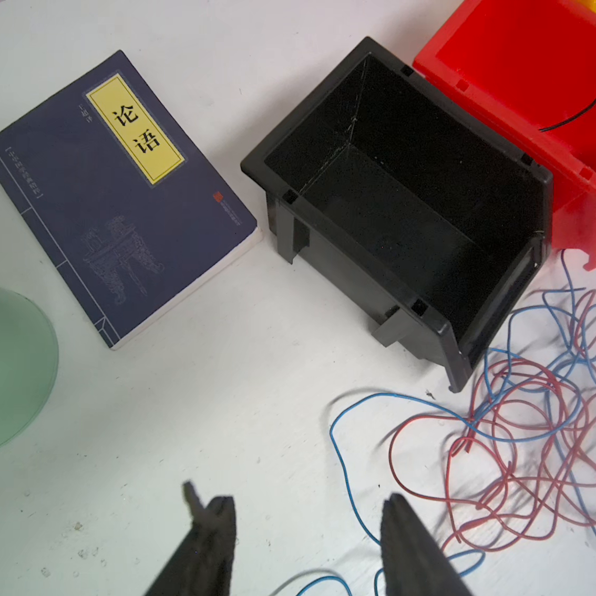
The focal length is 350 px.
Distance, please: fingertips to the dark blue book at (139,222). No need to be exact. 229 millimetres
Determine the left-right offset of the red bin at (524,60) from the fingertips. No need to be exact. right: 177 millimetres
The black plastic bin at (409,202) — how far ahead of the fingertips along the approach axis? No need to be exact. 226 millimetres
Does the black plastic bin at (409,202) lie left or right of the jaws? right
How far in front of the tool tip does the red bin at (524,60) sit along the gripper's axis, ignoring sideways offset? No need to be exact. 284 millimetres
quick one: wrist camera frame, up or down for the fingers to point at the red bin at (524,60) up
